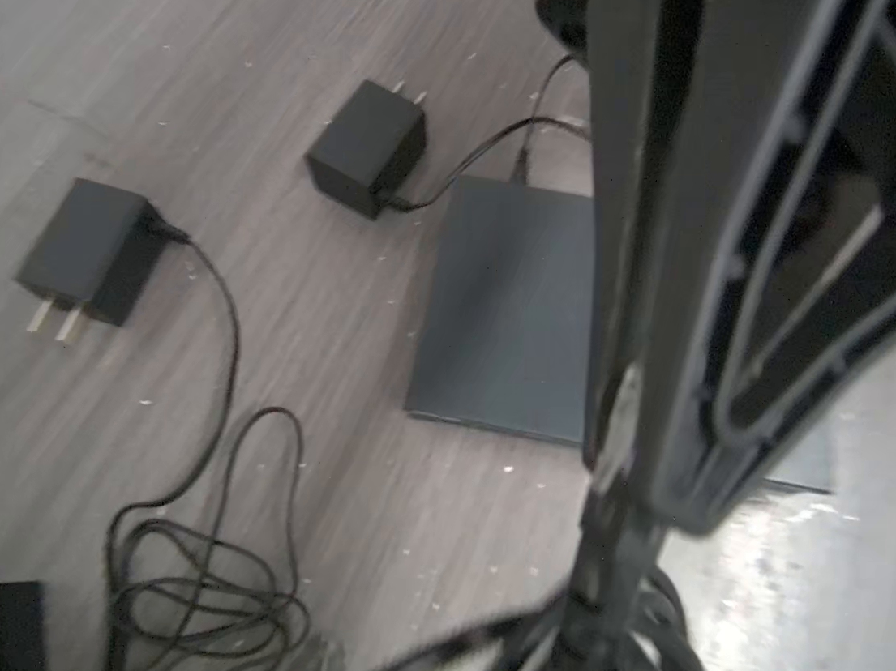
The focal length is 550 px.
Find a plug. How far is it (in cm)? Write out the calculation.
Pixel: (367, 148)
Edges: (333, 198), (404, 97)
Size in pixels = sqrt((404 - 333)**2 + (198 - 97)**2) = 123 px
Actual size ~ 5.5 cm
Depth = focal length * actual size / size in pixels = 550 * 5.5 / 123 = 24.6 cm
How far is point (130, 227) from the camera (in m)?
0.227
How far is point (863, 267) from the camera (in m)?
0.085
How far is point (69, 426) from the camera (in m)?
0.223
